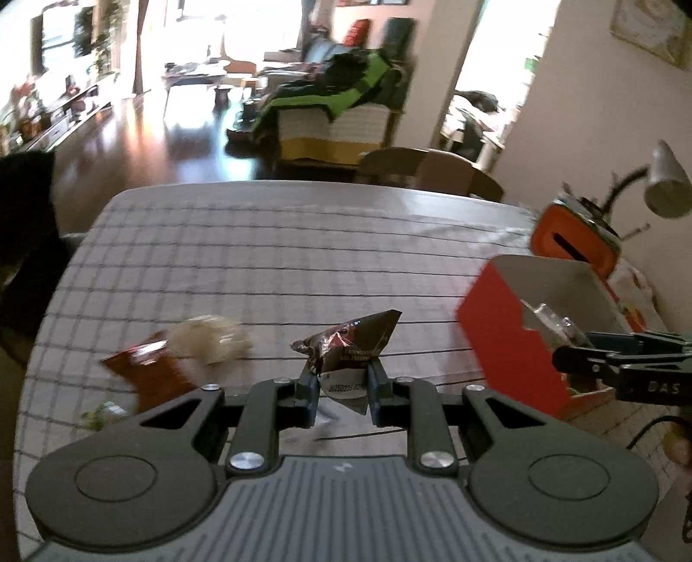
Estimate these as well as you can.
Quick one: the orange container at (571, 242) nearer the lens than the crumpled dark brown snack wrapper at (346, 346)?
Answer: No
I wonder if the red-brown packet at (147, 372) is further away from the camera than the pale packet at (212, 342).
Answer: No
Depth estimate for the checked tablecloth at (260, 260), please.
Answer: 44.7 centimetres
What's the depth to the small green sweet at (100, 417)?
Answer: 23.2 centimetres
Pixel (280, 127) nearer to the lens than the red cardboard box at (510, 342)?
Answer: No
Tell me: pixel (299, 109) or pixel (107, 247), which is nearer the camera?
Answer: Pixel (107, 247)
